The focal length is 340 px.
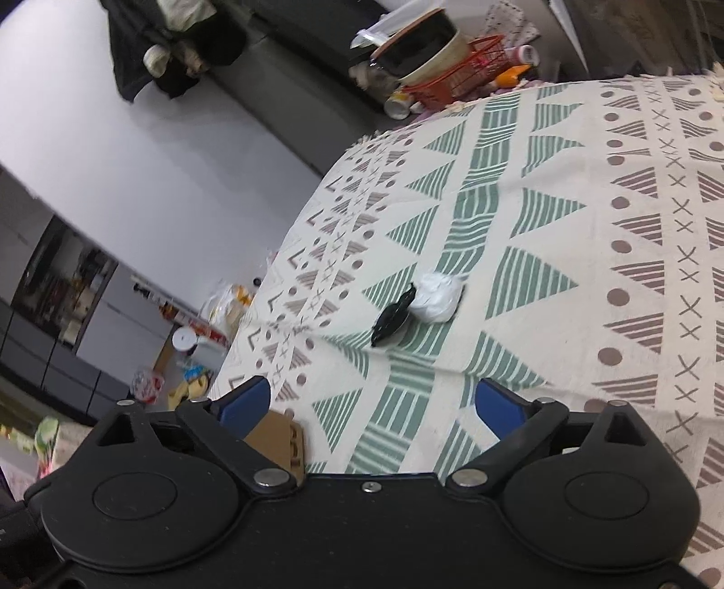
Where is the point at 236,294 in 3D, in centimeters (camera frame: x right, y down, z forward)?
(-53.2, -1.4, 126.4)

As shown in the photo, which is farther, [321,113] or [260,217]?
[260,217]

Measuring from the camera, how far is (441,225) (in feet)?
1.192

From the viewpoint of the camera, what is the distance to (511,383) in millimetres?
214

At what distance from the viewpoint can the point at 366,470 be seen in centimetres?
26.1

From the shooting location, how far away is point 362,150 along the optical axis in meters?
0.608

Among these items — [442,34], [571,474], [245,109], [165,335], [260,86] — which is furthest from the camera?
[165,335]

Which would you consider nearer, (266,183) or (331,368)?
(331,368)

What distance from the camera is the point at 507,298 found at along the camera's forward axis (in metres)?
0.251

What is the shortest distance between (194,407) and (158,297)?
5.542 ft

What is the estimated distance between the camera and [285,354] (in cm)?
43.9

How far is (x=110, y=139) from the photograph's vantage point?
0.948m

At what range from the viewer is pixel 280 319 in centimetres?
49.9

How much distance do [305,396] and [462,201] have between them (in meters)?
0.285

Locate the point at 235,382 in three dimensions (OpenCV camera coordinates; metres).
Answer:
(-0.219, 0.136, 0.502)

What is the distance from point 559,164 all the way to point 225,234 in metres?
1.380

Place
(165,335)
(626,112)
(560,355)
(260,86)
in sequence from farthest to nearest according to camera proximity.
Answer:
(165,335)
(260,86)
(626,112)
(560,355)

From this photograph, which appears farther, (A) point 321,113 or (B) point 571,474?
(A) point 321,113

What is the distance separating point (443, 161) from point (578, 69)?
0.372 m

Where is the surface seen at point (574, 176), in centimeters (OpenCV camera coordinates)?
(18.9, -11.3, 25.9)

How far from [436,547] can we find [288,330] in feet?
1.392

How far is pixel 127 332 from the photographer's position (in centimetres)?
199.3

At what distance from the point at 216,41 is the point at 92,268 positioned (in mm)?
1988
